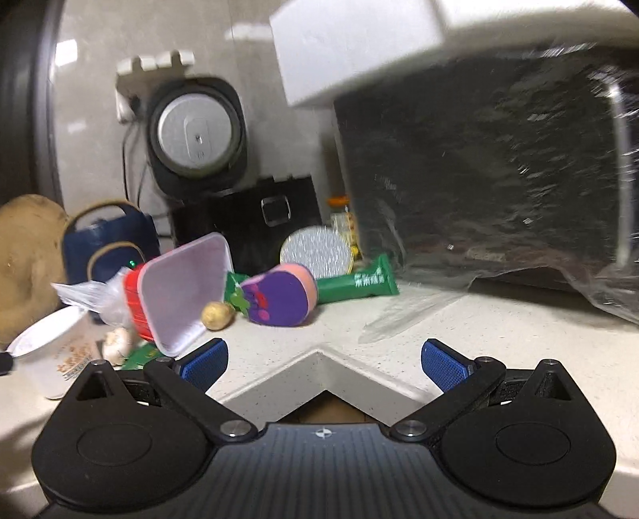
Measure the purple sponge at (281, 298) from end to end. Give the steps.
Real span ≈ 7.2 cm
Opposite edges: (274, 267), (289, 327)
Span in the image = √((289 − 274)² + (327 − 267)²) = 62 px
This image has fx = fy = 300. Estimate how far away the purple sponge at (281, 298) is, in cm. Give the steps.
Distance = focal length × real span ÷ span in the image = 300 × 7.2 ÷ 62 = 34.8 cm
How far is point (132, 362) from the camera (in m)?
0.286
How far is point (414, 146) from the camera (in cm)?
29.2
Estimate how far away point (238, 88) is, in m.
0.734
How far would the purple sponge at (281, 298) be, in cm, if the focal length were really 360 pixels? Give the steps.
Distance = focal length × real span ÷ span in the image = 360 × 7.2 ÷ 62 = 41.8 cm
